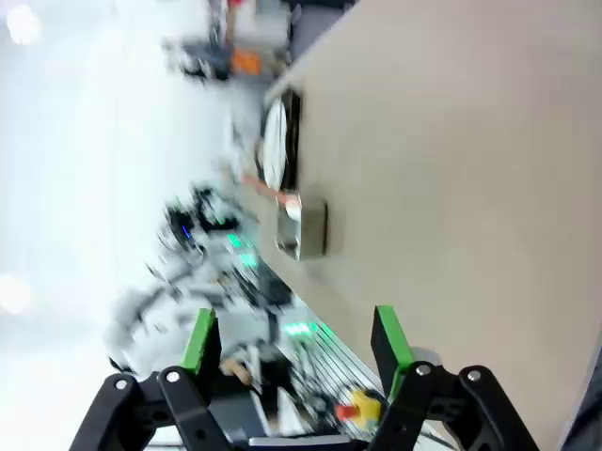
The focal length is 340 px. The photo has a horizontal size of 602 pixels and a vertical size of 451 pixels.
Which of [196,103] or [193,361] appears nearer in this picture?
[193,361]

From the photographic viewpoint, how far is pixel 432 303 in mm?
352

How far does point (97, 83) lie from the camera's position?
3.58 m

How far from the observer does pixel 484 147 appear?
0.917ft

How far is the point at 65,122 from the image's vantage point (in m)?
3.46

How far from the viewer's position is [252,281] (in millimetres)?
2292

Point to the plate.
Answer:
(274, 141)

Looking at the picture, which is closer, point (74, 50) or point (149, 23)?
point (74, 50)

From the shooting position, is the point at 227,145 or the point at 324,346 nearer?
the point at 324,346

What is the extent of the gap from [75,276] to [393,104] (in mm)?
4368

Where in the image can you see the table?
(451, 141)

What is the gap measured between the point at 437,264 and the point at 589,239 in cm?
18.0

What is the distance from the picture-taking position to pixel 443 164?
33.8 cm

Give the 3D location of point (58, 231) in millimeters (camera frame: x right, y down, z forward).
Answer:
(-3005, -9, 3496)

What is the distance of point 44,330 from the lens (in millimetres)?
3418

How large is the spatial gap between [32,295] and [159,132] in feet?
8.89

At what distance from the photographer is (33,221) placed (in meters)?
3.35

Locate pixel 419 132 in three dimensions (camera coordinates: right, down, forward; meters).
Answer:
(0.139, -0.117, 0.375)

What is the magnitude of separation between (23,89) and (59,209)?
178.9 cm
